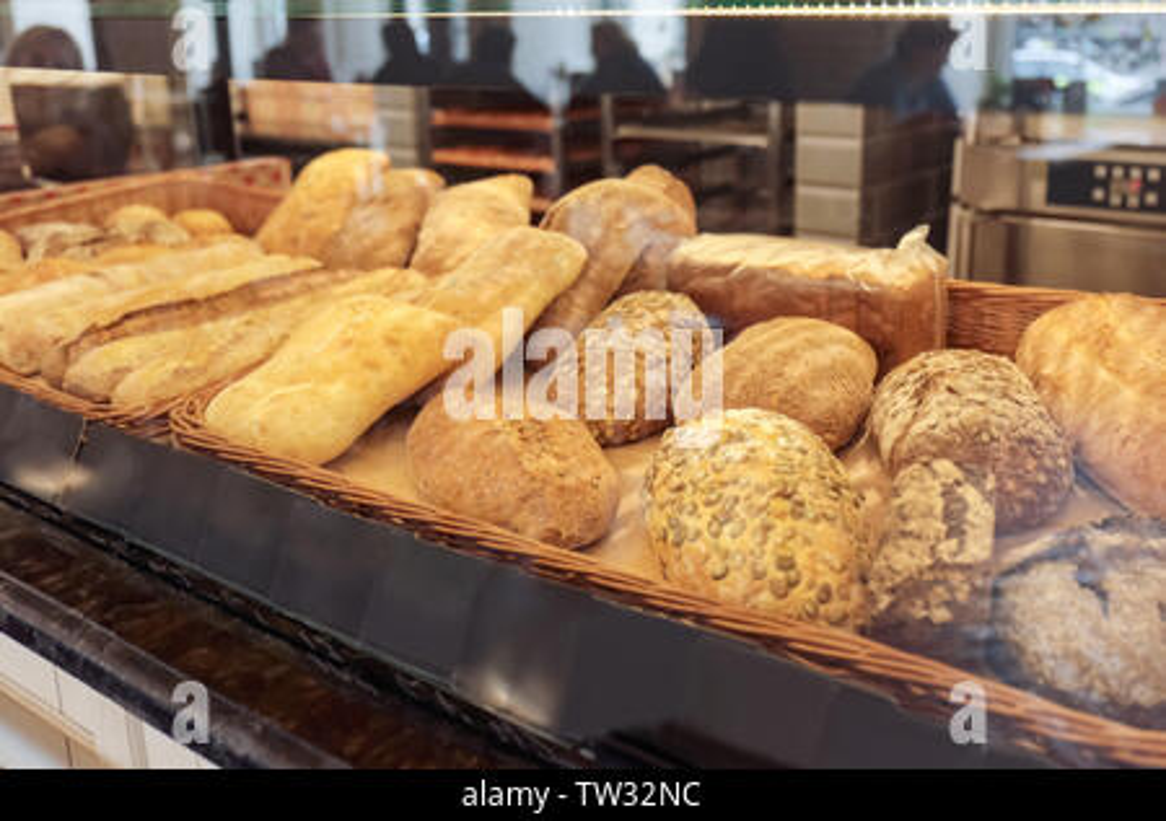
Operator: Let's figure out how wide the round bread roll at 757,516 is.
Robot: roughly 0.13 meters
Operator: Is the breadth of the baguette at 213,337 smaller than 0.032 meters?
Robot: no
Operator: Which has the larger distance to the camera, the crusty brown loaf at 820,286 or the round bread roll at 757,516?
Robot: the crusty brown loaf
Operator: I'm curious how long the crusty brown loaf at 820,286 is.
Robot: roughly 0.23 meters
